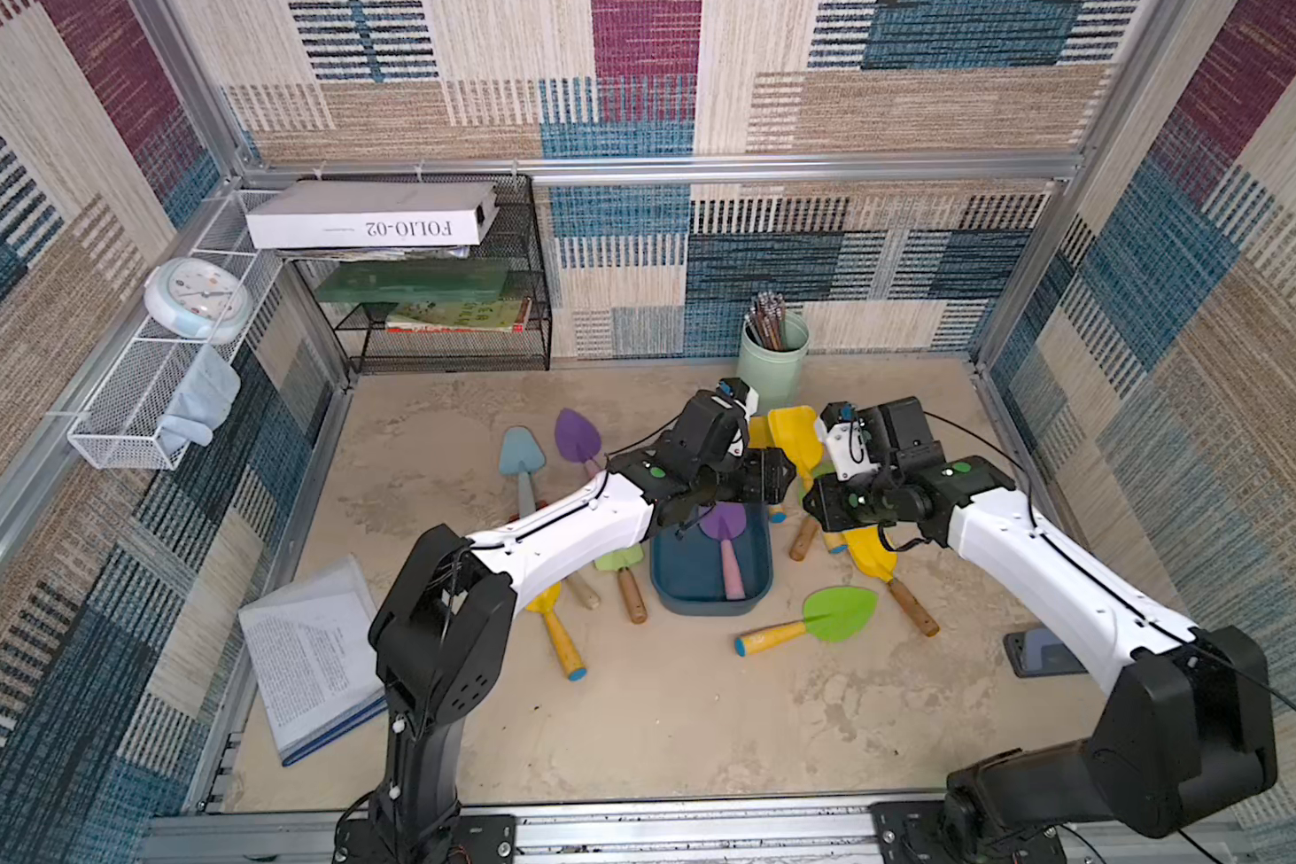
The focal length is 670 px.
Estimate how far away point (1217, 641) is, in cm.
44.1
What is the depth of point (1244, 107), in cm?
72.5
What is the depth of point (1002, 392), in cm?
122.7
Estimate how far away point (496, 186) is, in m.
0.943
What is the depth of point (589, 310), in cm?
119.0
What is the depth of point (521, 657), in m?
0.882
